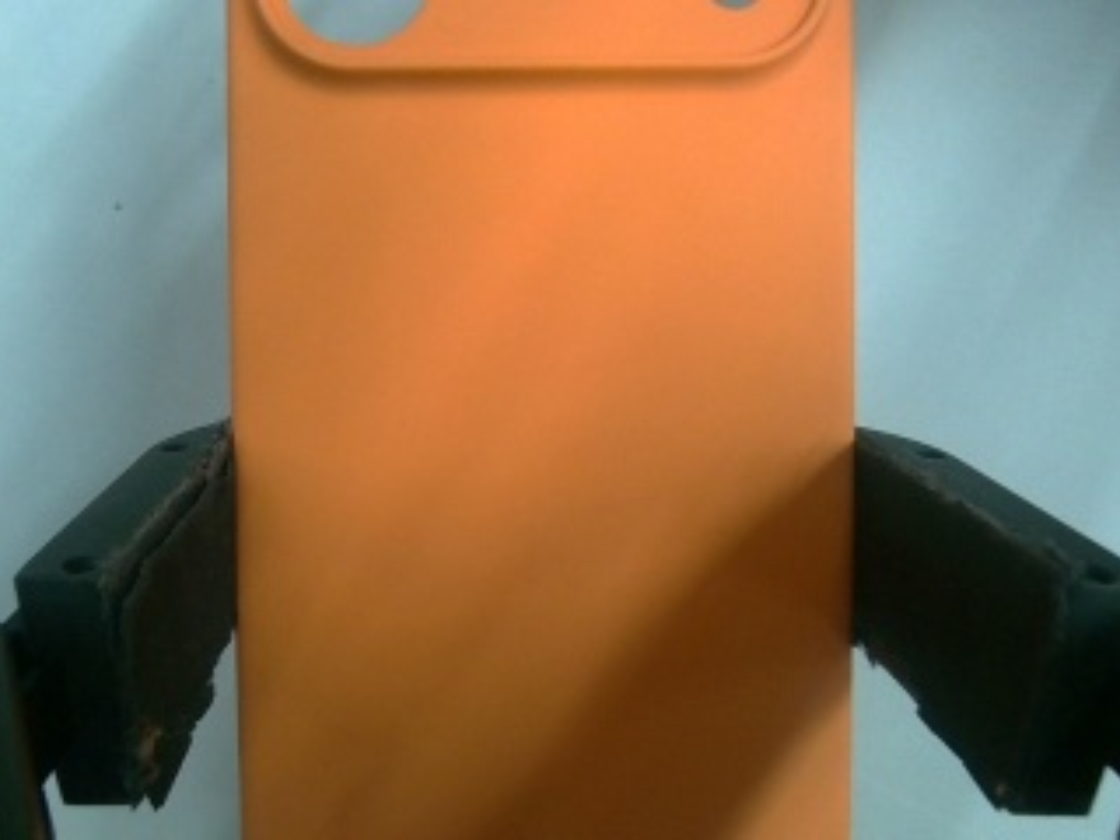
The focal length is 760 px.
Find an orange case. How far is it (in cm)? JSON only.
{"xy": [540, 183], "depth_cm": 7.9}
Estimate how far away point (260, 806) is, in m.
0.08
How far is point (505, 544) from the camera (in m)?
0.08
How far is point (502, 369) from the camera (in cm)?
7.9
